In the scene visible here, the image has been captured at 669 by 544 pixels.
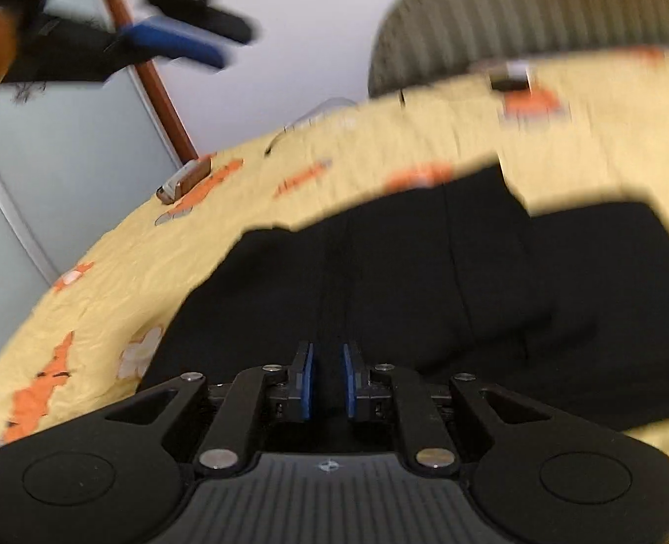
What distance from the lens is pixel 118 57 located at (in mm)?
122

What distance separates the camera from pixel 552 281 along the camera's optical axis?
15.4 cm

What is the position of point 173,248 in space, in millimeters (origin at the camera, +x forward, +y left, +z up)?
(463, 216, 31)

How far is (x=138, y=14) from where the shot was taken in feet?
3.318

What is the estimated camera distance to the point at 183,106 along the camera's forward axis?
1243mm

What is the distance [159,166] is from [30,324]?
0.931 meters

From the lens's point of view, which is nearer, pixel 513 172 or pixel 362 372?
pixel 362 372

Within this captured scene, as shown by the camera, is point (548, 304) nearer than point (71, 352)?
Yes

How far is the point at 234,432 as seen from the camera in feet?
0.213

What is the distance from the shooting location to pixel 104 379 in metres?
0.267

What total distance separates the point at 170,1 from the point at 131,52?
0.092ft

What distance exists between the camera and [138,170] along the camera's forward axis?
1137 millimetres

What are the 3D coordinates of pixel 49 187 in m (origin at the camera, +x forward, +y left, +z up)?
(0.780, 0.794, 0.229)

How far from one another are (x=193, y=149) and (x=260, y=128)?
30.8 cm

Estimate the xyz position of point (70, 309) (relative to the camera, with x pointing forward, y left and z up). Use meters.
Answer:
(0.432, 0.380, -0.057)

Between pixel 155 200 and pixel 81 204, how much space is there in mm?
353

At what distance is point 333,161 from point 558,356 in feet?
1.405

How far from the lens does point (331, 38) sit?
101.1 cm

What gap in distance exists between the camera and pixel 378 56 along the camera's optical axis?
38.88 inches

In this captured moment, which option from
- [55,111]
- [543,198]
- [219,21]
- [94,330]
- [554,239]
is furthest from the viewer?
[55,111]

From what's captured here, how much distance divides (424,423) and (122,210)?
123.3 cm

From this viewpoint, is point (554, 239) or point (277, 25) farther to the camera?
point (277, 25)

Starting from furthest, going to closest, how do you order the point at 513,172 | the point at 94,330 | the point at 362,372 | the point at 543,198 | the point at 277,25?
1. the point at 277,25
2. the point at 94,330
3. the point at 513,172
4. the point at 543,198
5. the point at 362,372
